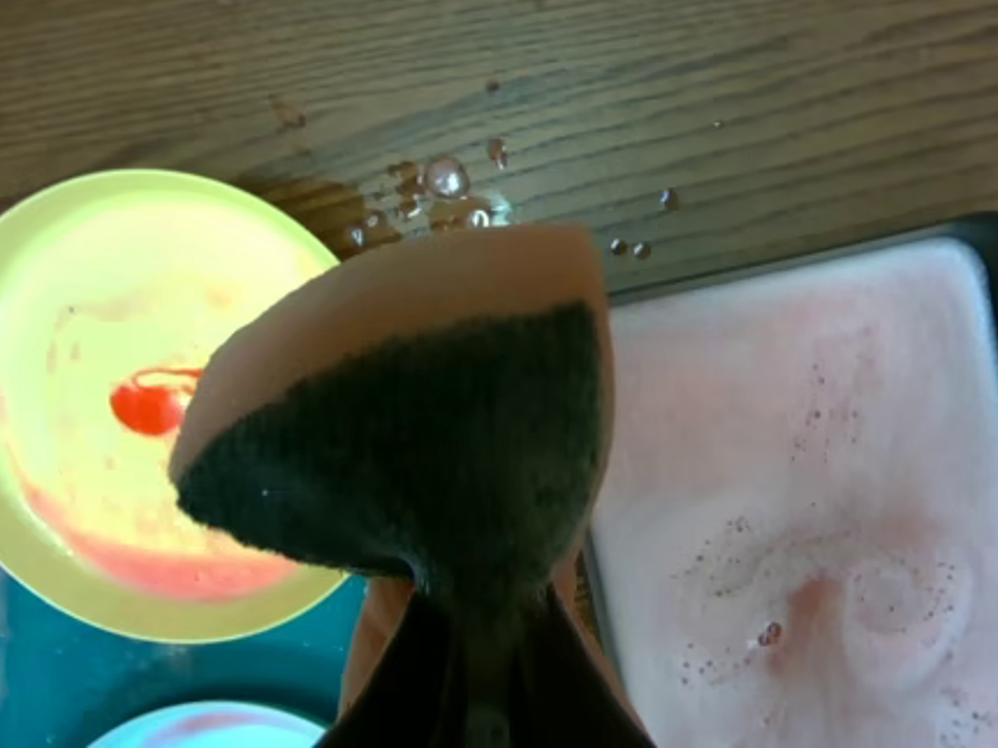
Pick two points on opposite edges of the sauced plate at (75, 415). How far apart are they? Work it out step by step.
Physical span ~ 18.6 cm
Opposite edges: (125, 170), (135, 637)
Span in pixels = sqrt((135 - 125)**2 + (637 - 170)**2) = 467 px
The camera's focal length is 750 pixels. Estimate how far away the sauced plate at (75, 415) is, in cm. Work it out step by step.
Depth = focal length * physical span / span in pixels = 750 * 18.6 / 467 = 29.9 cm
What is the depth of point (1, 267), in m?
0.28
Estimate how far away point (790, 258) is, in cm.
30.2
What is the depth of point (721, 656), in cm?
30.8
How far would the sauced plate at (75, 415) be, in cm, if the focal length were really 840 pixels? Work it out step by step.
Depth = focal length * physical span / span in pixels = 840 * 18.6 / 467 = 33.5 cm
